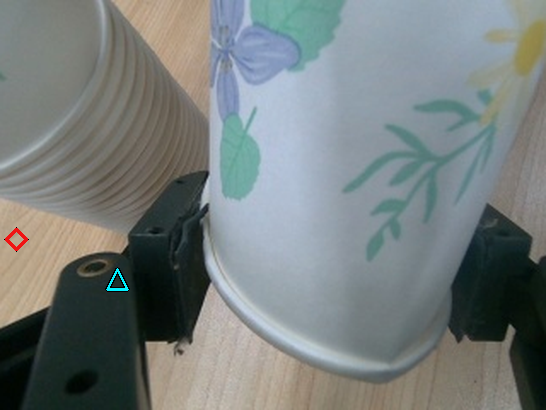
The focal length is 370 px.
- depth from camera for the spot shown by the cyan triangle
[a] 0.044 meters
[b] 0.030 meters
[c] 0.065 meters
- c
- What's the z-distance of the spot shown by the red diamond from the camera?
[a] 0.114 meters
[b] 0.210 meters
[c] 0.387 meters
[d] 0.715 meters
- b
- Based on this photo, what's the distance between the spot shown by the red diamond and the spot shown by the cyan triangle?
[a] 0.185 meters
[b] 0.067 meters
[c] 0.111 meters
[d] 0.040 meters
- a
